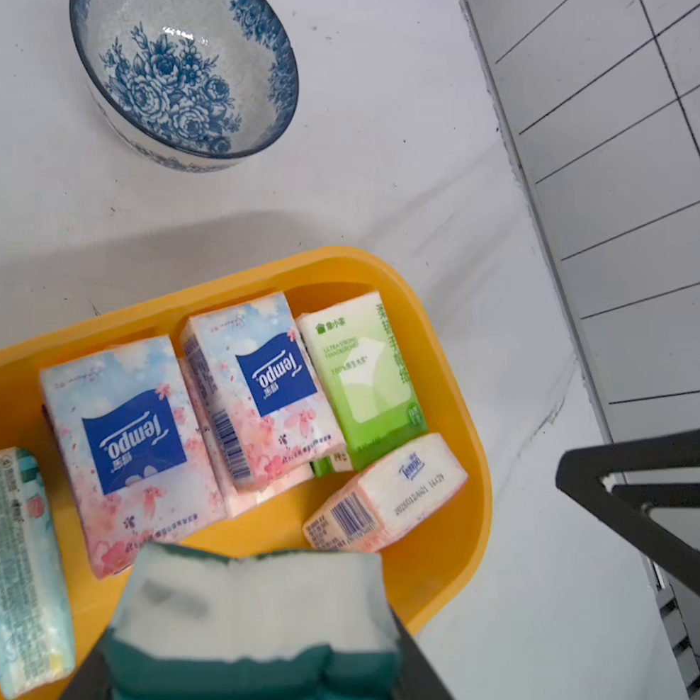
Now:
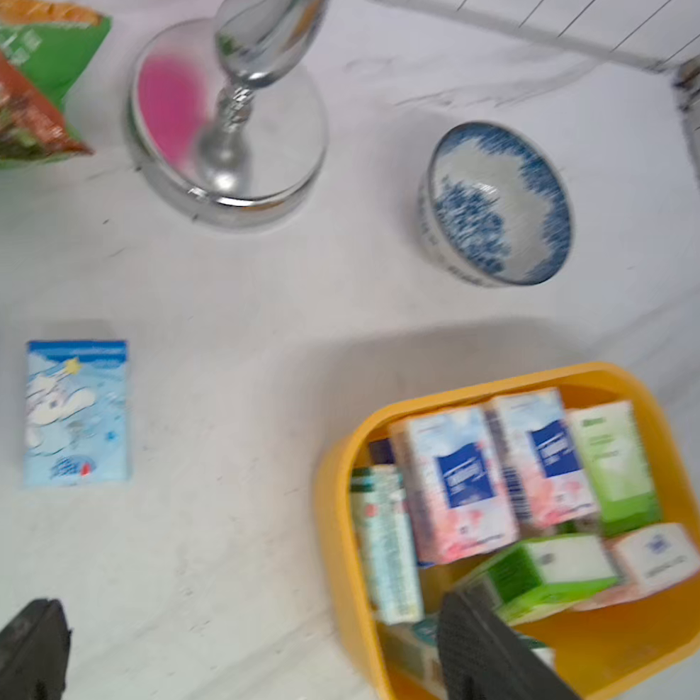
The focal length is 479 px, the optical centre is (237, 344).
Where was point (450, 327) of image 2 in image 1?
[172, 234]
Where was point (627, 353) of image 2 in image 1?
[404, 240]
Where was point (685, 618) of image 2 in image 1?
[452, 550]
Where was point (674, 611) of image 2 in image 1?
[441, 543]
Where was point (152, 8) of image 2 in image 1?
out of view
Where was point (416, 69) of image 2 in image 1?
out of view
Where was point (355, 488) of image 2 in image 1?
out of view
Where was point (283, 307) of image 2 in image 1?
out of view
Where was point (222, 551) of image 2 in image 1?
out of view
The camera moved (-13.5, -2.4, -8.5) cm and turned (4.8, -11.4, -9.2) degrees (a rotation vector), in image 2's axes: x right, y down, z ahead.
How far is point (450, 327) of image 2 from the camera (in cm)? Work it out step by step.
In image 1: (172, 234)
Lens distortion: small, but non-square pixels can throw off triangulation
Estimated depth ≈ 36.1 cm
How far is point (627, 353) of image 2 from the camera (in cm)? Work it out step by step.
In image 1: (404, 240)
Lens distortion: small
Without the rotation = (404, 240) rotated by (-4.8, 11.4, 9.2) degrees = (530, 311)
Shift in x = 530 - 627 = -97 px
Pixels from centre = 530 - 237 = 293 px
Depth = (focal length × move right - pixels from centre × move ahead) / shift = (479 × (-13.5) - 293 × (-8.5)) / (-97) = (-6466.5 - (-2490.5)) / (-97) = -3976 / (-97) = 41.0 cm
